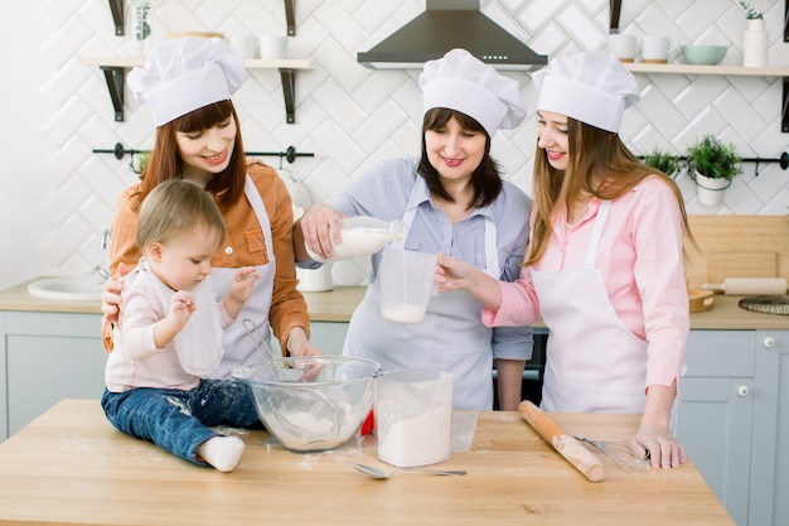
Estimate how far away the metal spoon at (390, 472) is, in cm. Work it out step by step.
Edge pixels: (352, 466), (466, 474)
Physical size parallel to the image plane ~ 18.7 cm
Size in pixels = sqrt((466 - 352)**2 + (474 - 466)**2) = 114 px
Focal length ~ 960 px
Distance = focal length * physical size / size in pixels = 960 * 18.7 / 114 = 157.5 cm
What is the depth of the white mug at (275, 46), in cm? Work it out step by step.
Edge pixels: (259, 47), (287, 47)
Physical size parallel to the image plane ~ 10.3 cm
Size in pixels = 287 - 259 = 28 px
Distance = focal length * physical size / size in pixels = 960 * 10.3 / 28 = 353.1 cm
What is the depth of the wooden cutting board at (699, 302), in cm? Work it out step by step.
Edge pixels: (688, 300), (714, 300)
Physical size parallel to the image plane ~ 8.7 cm
Size in pixels = 714 - 688 = 26 px
Distance = focal length * physical size / size in pixels = 960 * 8.7 / 26 = 321.2 cm
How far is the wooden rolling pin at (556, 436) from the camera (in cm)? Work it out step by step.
Edge pixels: (521, 402), (603, 479)
Physical size parallel to the image plane ~ 19.5 cm
Size in pixels = sqrt((603 - 521)**2 + (479 - 402)**2) = 112 px
Distance = focal length * physical size / size in pixels = 960 * 19.5 / 112 = 167.1 cm
